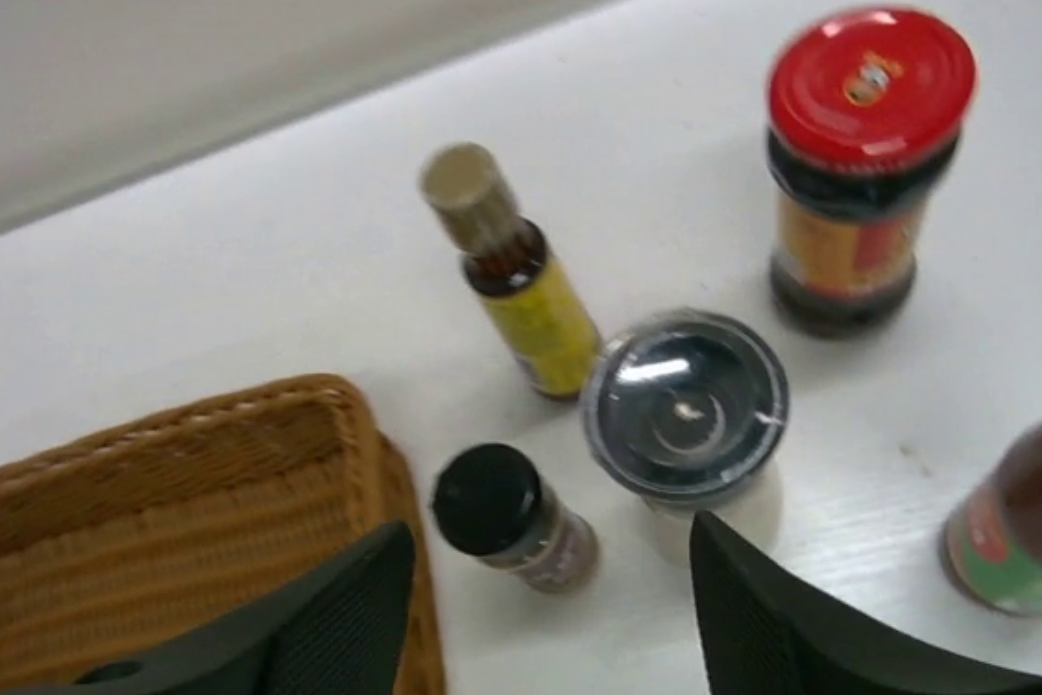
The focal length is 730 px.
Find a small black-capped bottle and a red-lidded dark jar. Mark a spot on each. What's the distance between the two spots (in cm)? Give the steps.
Small black-capped bottle: pixel (494, 507), depth ≈ 25.2 cm
Red-lidded dark jar: pixel (872, 85), depth ≈ 23.8 cm
Offset in the image plane ≈ 18.9 cm
Depth offset = 25.2 - 23.8 = 1.4 cm
Distance = √(offset in the image plane² + depth offset²) = √(18.9² + 1.4²) = 19.0 cm
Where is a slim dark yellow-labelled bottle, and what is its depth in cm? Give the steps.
Position in the image: (520, 283)
Edge pixels: (478, 291), (550, 250)
Size in the image = √((550 - 478)² + (291 - 250)²) = 83 px
True size ≈ 3.3 cm
Distance = focal length × true size / size in the image = 730 × 3.3 / 83 = 29.0 cm
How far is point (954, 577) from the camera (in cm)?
30.3
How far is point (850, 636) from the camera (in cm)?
8.5
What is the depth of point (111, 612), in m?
0.391
